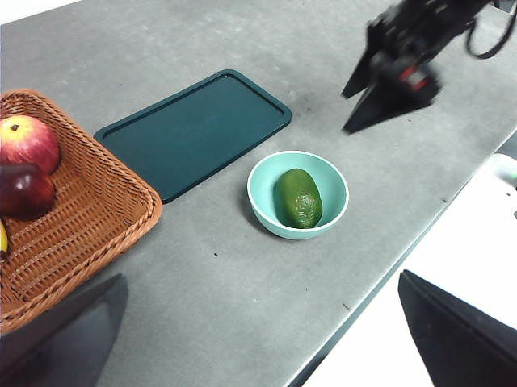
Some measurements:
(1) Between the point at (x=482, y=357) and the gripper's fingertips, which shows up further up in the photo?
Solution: The gripper's fingertips.
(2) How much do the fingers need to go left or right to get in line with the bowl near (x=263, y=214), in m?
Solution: Left 0.002 metres.
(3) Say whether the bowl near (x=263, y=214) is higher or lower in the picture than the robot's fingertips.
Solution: Higher.
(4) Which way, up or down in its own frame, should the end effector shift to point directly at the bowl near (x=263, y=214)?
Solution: Down.
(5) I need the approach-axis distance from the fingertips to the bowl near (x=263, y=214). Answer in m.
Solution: 0.284 metres.
